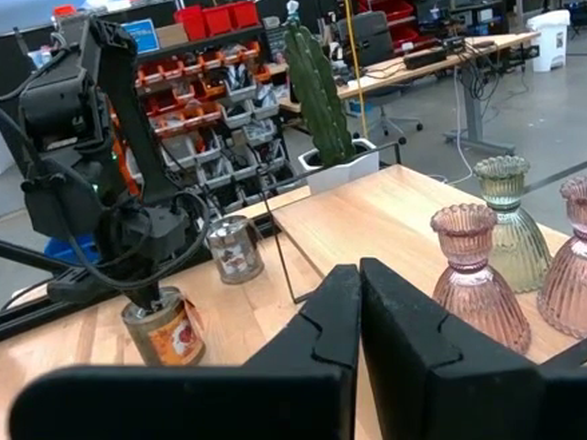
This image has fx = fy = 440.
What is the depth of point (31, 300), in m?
0.780
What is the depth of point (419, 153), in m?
3.226
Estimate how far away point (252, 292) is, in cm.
68.4
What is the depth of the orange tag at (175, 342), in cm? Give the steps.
Actual size ≈ 6.4 cm
Edges: (161, 357), (199, 320)
Size in pixels = √((199 - 161)² + (357 - 320)²) = 53 px
Depth = focal length · actual size / size in pixels = 440 · 6.4 / 53 = 53.1 cm
